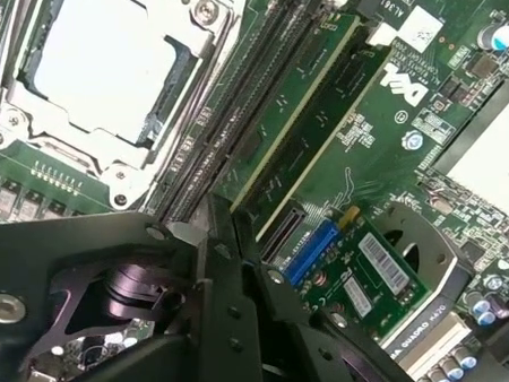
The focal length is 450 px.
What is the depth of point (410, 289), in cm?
14.0
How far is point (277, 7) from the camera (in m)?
0.159
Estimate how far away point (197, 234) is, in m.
0.139
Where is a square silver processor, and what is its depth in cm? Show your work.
Position in the image: (117, 59)
Endpoints: (18, 13), (200, 104)
Size in the image = √((200 − 18)² + (104 − 13)²) = 203 px
Real size ≈ 7.3 cm
Distance = focal length × real size / size in the image = 450 × 7.3 / 203 = 16.2 cm
